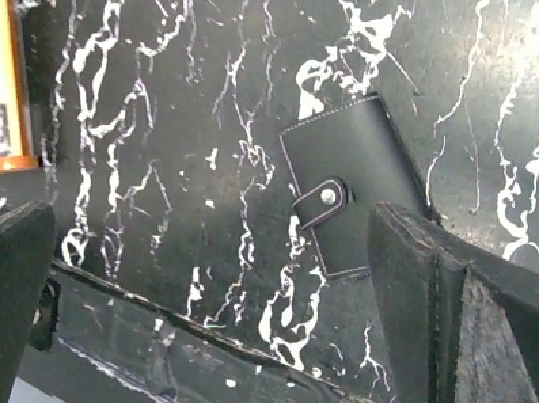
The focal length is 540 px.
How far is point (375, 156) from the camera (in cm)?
34.0
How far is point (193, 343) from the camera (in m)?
0.42
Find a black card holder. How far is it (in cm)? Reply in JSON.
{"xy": [348, 159], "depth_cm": 34.3}
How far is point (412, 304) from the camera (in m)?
0.11
